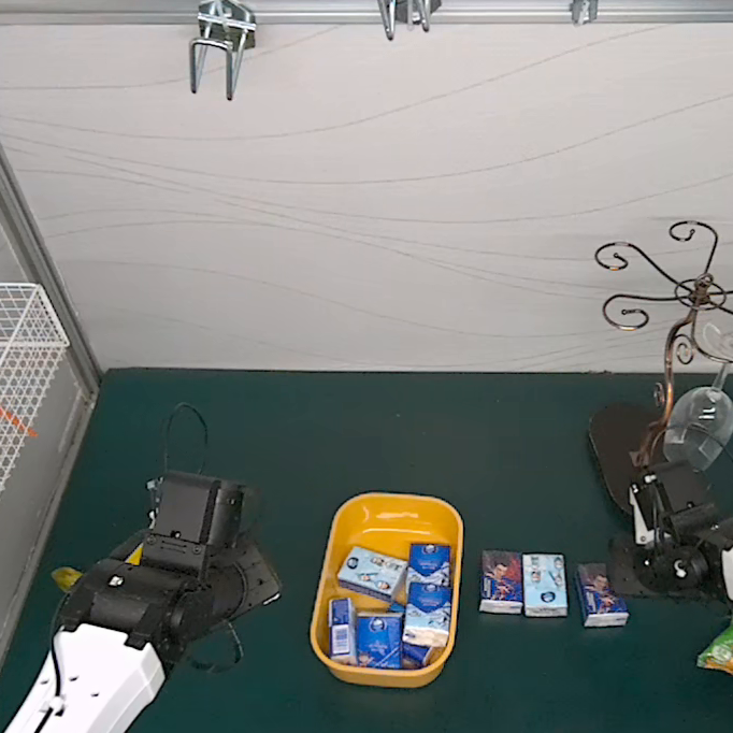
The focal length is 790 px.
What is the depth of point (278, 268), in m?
1.113
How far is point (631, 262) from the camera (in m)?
0.912
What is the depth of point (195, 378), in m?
1.229
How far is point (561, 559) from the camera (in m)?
0.993
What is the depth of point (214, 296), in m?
1.162
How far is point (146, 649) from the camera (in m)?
0.510
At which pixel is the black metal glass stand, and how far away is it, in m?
(627, 444), 1.115 m
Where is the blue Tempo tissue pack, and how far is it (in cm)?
(377, 637), 90.0 cm
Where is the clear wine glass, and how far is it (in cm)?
(700, 429), 90.7 cm
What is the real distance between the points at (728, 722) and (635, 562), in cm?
23.2
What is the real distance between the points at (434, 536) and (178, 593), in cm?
52.8
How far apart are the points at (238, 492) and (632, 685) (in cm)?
55.6
